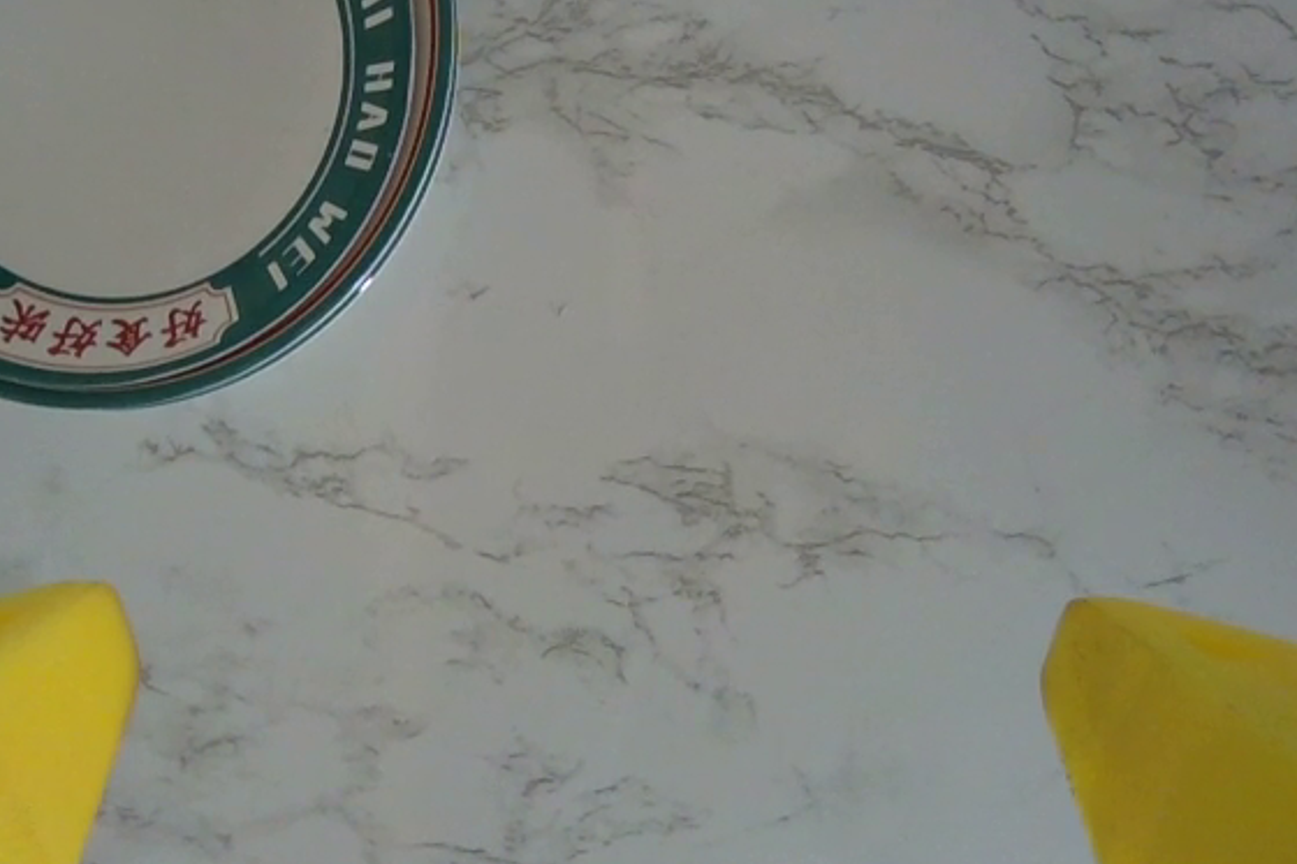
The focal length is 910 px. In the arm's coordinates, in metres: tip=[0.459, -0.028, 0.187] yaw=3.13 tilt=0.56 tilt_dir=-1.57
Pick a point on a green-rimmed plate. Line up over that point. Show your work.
Green-rimmed plate: at (123, 63)
Spot straight below the gripper: (597, 482)
Error right in the image ≈ -0.134 m
Error up in the image ≈ 0.117 m
Image right, in the arm's axes = (cos(yaw), sin(yaw)) = (cos(3.13), sin(3.13)) = (-1.000, 0.012)
Image up, in the arm's axes = (-sin(yaw), cos(yaw)) = (-0.012, -1.000)
Move = error right * image right + error up * image up = -0.134 * (-1.000, 0.012) + 0.117 * (-0.012, -1.000) = (0.133, -0.119) m
New position = tip + move = (0.459, -0.028) + (0.133, -0.119) = (0.592, -0.147) m
Length of the move = sqrt(0.133^2 + (-0.119)^2) = 0.178 m
Lined up before moving (within 0.02 m)? 0.178 >= 0.02, so no
